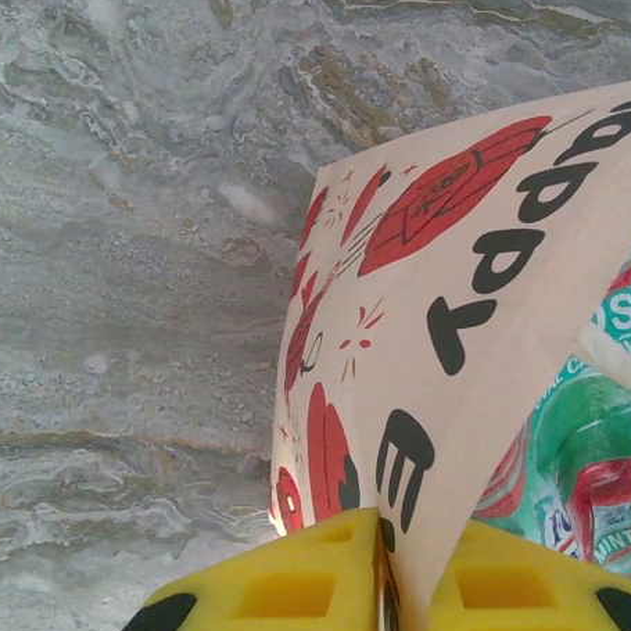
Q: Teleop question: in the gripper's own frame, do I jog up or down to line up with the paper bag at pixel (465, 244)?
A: Up
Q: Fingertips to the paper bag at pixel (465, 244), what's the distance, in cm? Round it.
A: Around 5 cm
